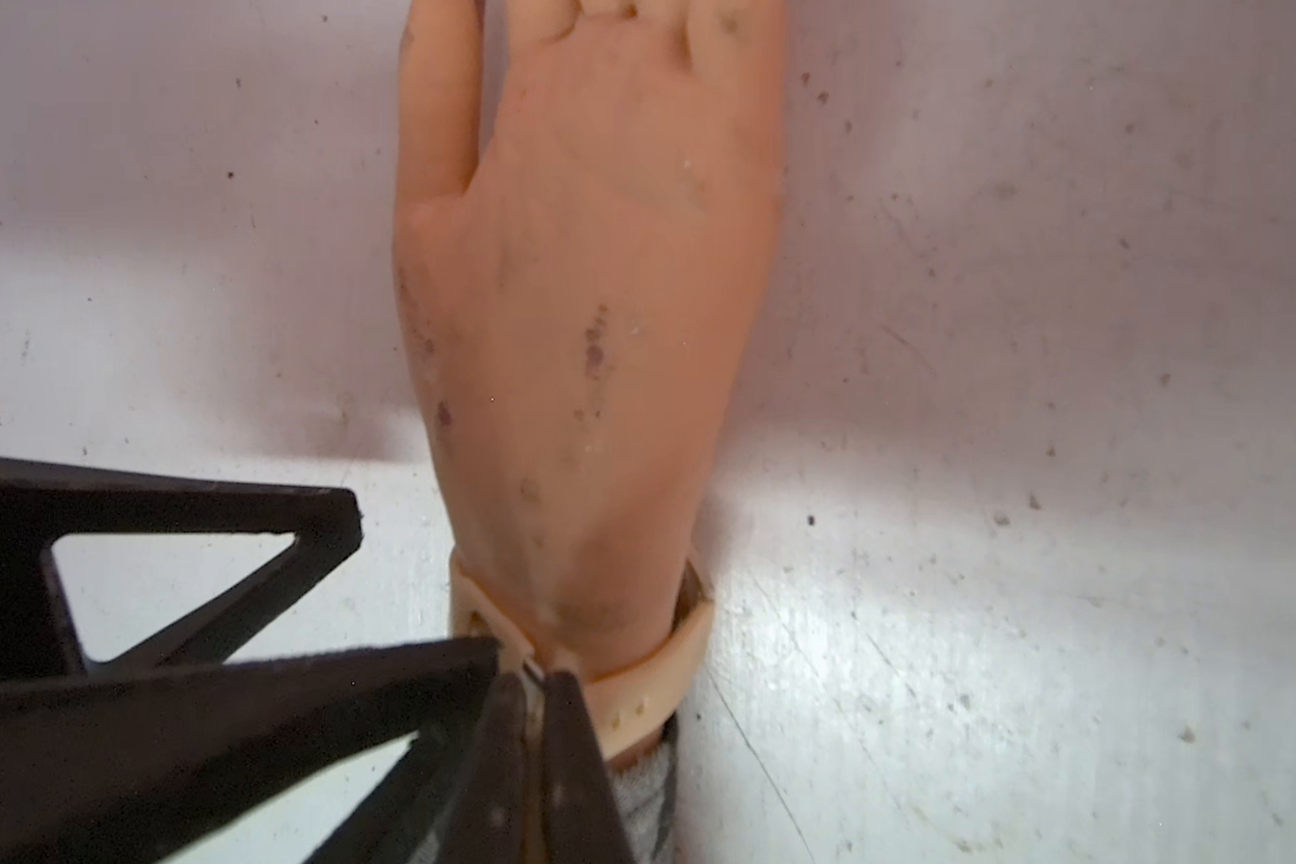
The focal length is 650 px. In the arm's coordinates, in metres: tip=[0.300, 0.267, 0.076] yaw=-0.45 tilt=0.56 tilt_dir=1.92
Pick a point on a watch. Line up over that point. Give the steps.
Watch: pixel (658, 676)
Where the gripper would land: (611, 638)
Gap right in the image ≈ 0.006 m
Gap up in the image ≈ -0.010 m
Image right, in the arm's axes = (cos(yaw), sin(yaw)) = (cos(-0.45), sin(-0.45)) = (0.900, -0.435)
Image up, in the arm's axes = (-sin(yaw), cos(yaw)) = (0.435, 0.900)
Move = gap right · image right + gap up · image up = 0.006 · (0.900, -0.435) + (-0.010) · (0.435, 0.900) = (0.001, -0.012) m
Goal = tip + move = (0.300, 0.267) + (0.001, -0.012) = (0.301, 0.255) m
Length of the move = √(0.001² + (-0.012)²) = 0.012 m
Lined up before the move (within 0.02 m)? 0.012 < 0.02, so yes
